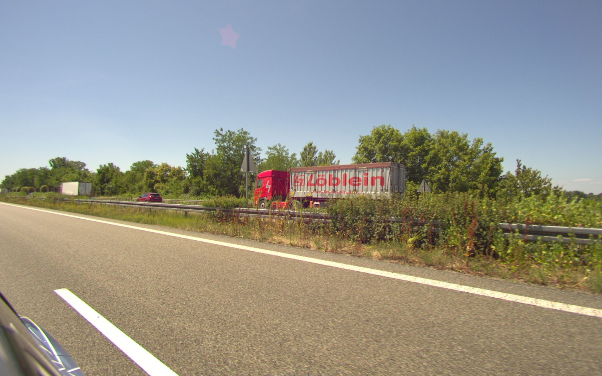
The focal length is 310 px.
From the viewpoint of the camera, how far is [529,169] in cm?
2661

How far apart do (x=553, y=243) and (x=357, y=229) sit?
4066 millimetres

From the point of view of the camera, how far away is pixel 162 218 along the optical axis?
14.2 meters

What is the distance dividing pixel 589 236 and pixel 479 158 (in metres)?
27.5

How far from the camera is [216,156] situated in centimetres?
5489

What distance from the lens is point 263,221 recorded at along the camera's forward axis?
10.2 m

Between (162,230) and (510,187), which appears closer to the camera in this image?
(162,230)

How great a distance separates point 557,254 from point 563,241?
0.26m

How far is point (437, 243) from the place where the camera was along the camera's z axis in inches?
280

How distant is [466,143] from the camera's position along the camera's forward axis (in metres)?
29.9

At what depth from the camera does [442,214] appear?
278 inches

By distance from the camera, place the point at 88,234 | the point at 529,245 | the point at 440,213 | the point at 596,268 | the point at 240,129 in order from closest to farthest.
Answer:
the point at 596,268 < the point at 529,245 < the point at 440,213 < the point at 88,234 < the point at 240,129

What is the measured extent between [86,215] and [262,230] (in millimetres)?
15053

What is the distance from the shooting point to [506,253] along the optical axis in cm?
615

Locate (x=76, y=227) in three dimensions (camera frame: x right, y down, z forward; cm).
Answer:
(-911, 163, 1298)

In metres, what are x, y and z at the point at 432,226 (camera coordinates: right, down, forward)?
(3.09, 0.87, 7.07)

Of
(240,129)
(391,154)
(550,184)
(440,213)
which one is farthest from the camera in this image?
(240,129)

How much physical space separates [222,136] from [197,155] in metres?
8.19

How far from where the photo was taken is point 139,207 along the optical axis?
1796cm

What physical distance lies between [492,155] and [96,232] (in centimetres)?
3081

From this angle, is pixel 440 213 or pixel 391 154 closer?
pixel 440 213

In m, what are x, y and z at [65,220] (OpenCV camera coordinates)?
(-11.94, 1.69, 16.15)

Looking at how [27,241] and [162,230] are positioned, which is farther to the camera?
[162,230]
